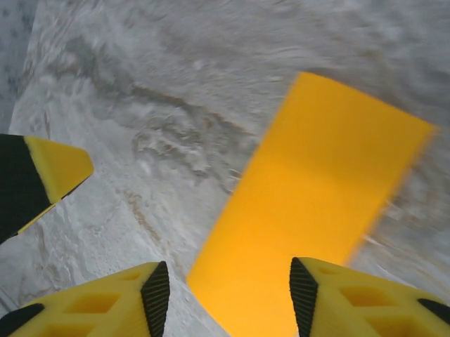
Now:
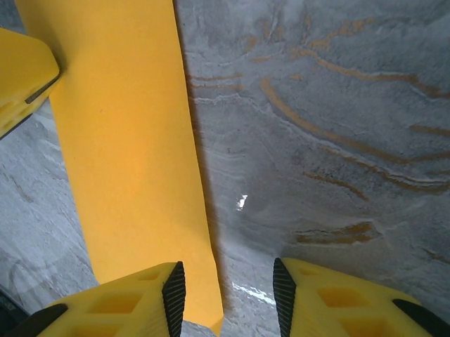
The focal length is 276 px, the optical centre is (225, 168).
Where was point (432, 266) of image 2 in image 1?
out of view
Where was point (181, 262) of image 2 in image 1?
on the gripper
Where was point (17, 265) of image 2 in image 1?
hidden
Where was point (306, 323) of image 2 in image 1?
on the gripper
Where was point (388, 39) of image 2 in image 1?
out of view
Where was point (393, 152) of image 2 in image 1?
out of view
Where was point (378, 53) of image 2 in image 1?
out of view
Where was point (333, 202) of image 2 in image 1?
out of view
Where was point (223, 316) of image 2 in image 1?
out of view
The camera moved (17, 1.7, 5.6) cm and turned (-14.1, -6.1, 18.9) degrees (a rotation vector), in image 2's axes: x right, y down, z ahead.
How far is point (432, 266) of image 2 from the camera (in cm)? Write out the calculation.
Match in image 1: out of view, so can't triangulate
Estimated depth ≈ 6.8 cm
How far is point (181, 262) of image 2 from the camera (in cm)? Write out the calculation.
Match in image 1: it moves with the camera, so can't triangulate
Estimated depth ≈ 9.2 cm
